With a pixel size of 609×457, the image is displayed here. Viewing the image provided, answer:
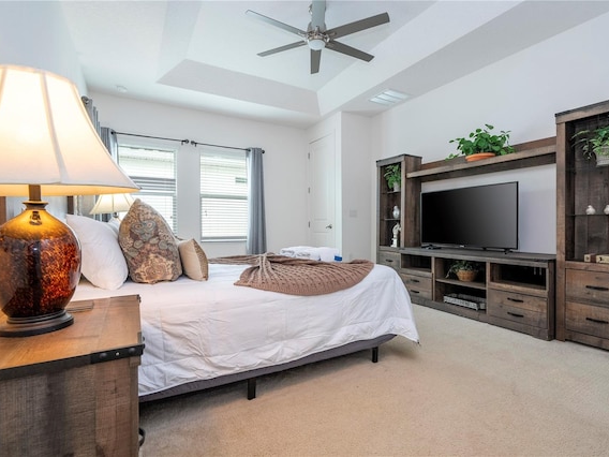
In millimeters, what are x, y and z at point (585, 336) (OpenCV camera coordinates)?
(2236, 855, 2499)

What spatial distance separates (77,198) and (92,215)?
0.77 metres

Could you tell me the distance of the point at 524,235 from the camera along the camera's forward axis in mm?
3311

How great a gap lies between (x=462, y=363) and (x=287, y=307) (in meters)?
1.35

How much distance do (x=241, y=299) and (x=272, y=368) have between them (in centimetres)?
44

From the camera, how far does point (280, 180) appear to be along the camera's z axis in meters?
5.71

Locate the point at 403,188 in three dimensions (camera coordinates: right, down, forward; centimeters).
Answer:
(133, -54, 424)

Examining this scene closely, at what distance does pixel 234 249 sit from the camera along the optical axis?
17.6 ft

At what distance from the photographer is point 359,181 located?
5.16 metres

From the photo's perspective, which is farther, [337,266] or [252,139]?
[252,139]

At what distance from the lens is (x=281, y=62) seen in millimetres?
4120

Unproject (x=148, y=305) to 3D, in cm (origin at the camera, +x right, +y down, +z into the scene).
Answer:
(-73, 36, 150)

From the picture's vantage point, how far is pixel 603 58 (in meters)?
2.79

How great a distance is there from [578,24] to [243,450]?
425 centimetres

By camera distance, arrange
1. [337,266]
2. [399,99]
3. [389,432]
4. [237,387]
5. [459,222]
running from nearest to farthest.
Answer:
[389,432]
[237,387]
[337,266]
[459,222]
[399,99]

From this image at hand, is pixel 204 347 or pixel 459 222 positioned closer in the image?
pixel 204 347

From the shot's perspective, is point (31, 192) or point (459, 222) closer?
point (31, 192)

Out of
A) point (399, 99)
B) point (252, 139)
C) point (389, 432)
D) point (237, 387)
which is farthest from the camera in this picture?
point (252, 139)

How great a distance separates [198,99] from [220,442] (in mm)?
4339

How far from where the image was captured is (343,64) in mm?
4236

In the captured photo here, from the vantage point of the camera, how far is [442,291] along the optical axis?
372cm

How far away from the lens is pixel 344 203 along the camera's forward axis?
5.02 metres

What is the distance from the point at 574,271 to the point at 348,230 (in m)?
2.91
